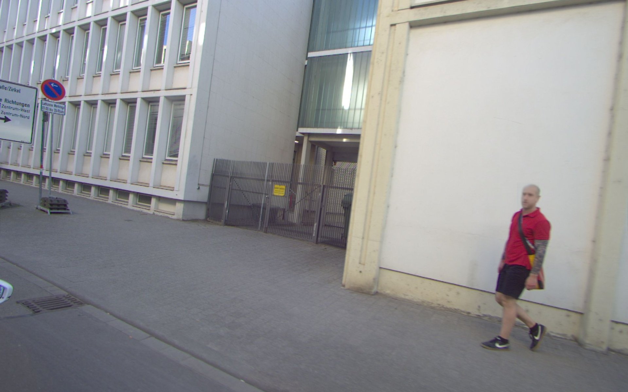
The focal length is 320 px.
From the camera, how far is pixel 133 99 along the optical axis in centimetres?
1179

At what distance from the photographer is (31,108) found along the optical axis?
9.20 meters

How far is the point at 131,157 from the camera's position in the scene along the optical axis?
38.1 feet

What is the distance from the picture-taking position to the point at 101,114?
12.9 meters

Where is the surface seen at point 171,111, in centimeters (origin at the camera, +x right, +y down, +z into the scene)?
(-495, -310, 1114)

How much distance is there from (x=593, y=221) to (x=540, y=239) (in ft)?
3.64

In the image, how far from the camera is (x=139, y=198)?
11840 mm

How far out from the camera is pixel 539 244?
11.3ft

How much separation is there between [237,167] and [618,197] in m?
10.6

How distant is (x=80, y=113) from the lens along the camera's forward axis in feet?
44.1

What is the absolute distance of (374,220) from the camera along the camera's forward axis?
16.7 feet

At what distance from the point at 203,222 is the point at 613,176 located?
1004 cm

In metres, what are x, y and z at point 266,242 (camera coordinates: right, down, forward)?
(-1.29, 0.96, 8.55)

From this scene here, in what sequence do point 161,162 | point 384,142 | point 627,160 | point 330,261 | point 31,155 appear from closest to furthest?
1. point 627,160
2. point 384,142
3. point 330,261
4. point 161,162
5. point 31,155

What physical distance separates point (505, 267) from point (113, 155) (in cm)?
1324

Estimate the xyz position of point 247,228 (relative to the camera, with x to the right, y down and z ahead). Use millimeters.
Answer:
(-2138, 710, 10171)

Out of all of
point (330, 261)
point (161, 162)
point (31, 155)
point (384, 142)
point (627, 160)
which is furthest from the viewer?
point (31, 155)

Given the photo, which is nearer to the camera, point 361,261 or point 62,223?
point 361,261

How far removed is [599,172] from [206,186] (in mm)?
10039

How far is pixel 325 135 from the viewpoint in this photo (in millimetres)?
14230

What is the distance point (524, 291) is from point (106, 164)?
561 inches

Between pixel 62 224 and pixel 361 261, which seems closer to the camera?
pixel 361 261
